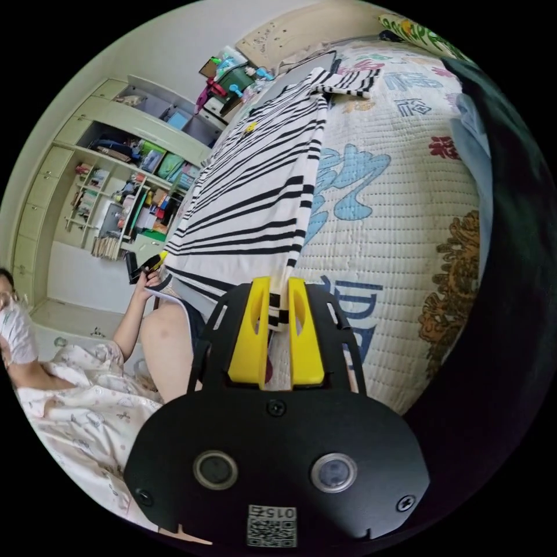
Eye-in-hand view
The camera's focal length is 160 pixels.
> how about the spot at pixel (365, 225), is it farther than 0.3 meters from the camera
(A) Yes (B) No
B
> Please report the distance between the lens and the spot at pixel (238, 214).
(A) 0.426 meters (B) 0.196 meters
A
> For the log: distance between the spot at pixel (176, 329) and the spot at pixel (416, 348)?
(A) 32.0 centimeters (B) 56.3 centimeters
B
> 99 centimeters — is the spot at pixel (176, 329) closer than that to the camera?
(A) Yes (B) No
A
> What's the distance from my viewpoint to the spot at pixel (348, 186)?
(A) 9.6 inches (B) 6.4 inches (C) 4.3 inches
A
